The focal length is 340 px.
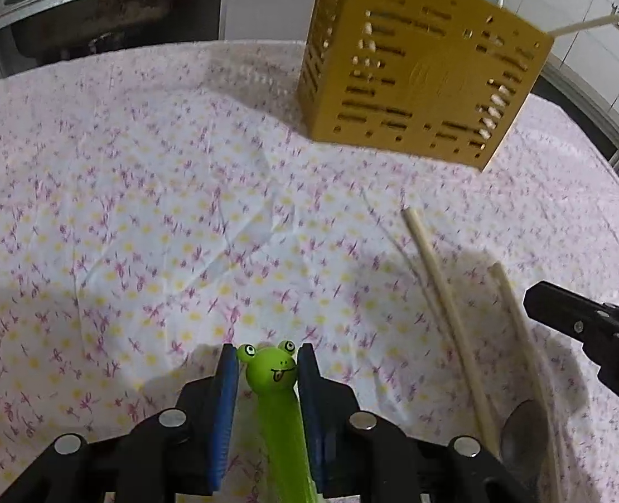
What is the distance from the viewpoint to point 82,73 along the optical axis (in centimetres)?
23.1

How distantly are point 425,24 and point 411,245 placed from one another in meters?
0.13

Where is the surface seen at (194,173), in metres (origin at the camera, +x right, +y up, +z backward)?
(-0.063, 0.044, -0.181)

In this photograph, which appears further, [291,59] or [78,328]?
[291,59]

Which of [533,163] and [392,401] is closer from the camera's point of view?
[392,401]

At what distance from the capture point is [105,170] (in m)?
0.17

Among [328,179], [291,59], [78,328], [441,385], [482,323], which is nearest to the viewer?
[78,328]

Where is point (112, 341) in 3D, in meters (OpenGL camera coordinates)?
(-0.080, -0.036, -0.122)

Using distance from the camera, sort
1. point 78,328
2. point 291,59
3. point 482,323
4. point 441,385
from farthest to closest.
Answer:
1. point 291,59
2. point 482,323
3. point 441,385
4. point 78,328

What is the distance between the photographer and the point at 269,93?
0.806 feet

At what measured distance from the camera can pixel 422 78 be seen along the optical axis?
19.1 centimetres

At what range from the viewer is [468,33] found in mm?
163

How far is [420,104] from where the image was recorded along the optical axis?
20.8 cm

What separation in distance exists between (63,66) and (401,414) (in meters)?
0.39

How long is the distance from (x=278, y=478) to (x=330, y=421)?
1.86 inches

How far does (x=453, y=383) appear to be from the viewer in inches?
5.77

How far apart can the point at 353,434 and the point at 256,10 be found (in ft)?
3.55

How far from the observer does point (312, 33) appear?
0.21 m

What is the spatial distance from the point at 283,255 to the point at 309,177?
2.32 inches

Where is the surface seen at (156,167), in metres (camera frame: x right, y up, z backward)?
(-0.086, 0.049, -0.178)

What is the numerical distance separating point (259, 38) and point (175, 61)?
0.84 meters

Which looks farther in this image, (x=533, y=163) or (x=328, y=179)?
(x=533, y=163)

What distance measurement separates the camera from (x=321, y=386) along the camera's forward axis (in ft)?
0.30
